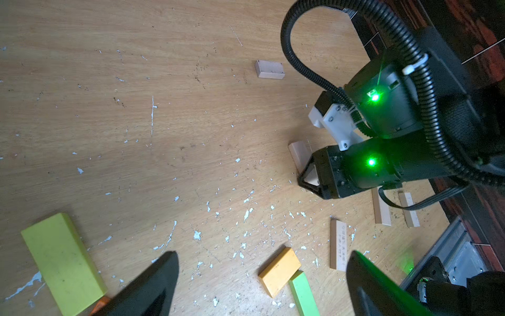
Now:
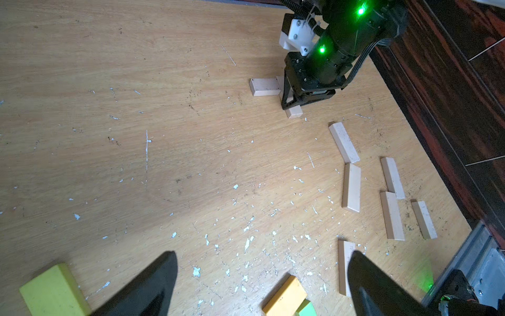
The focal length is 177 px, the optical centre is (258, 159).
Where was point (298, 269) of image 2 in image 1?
[293, 242]
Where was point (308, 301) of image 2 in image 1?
[301, 271]
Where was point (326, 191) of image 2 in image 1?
hidden
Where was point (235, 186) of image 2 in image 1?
[237, 160]
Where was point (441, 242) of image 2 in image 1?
[423, 232]
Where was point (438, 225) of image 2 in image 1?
[421, 216]
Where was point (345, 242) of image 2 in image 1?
[337, 222]
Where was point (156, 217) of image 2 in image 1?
[160, 180]
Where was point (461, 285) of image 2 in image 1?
[438, 270]
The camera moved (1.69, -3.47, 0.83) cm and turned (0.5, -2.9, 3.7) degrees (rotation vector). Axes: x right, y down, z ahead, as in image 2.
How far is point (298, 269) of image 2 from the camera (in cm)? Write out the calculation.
Same point in image 1: (293, 242)
Lens distortion: small, but non-square pixels can throw off triangulation
Depth by eye ≈ 27.3 cm
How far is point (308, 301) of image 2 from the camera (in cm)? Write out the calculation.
Same point in image 1: (301, 271)
Lens distortion: small, but non-square pixels can throw off triangulation
Depth by eye ≈ 25.4 cm
